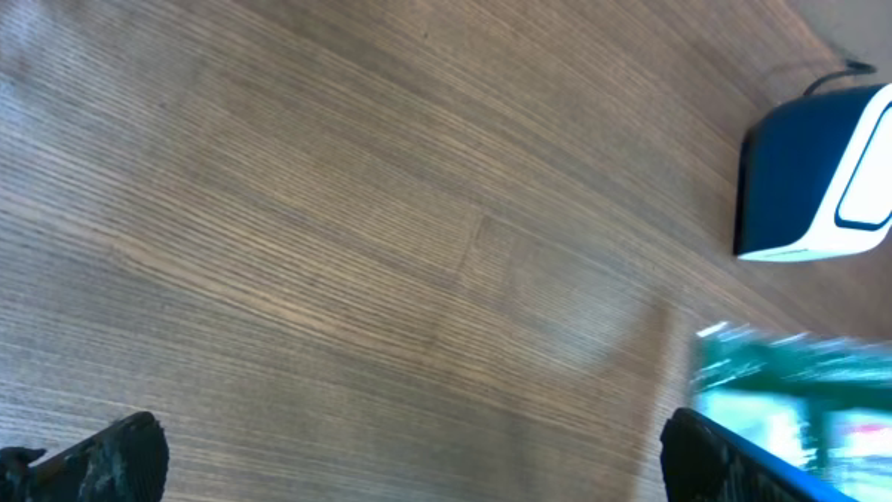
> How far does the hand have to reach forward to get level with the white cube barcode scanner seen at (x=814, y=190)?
Approximately 0.235 m.
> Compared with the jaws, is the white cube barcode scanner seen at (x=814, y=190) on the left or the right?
Right.
